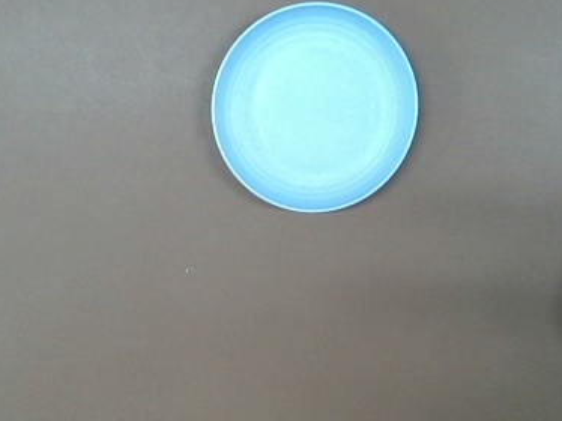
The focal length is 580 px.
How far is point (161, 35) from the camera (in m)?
0.579
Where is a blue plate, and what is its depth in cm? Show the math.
Location: (314, 89)
Edge pixels: (315, 3), (315, 211)
Span in the image = 211 - 3 = 208 px
Actual span: about 19.7 cm
Distance = focal length * actual span / span in the image = 580 * 19.7 / 208 = 54.9 cm
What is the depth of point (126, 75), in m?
0.589
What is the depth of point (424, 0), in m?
0.556
